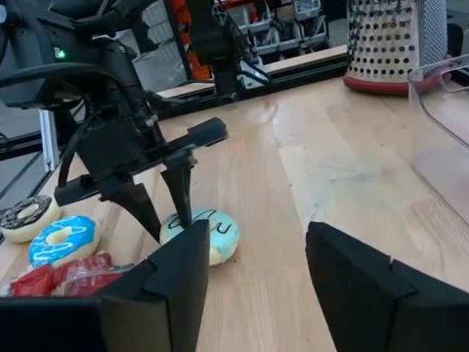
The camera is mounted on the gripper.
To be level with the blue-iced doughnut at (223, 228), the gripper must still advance 18.8 centimeters.
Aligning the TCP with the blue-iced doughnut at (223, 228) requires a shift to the left.
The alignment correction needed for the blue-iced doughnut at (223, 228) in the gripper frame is 1.4 centimeters left and 10.5 centimeters down.
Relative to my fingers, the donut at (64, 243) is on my left.
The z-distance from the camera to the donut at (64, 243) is 36.8 centimeters.
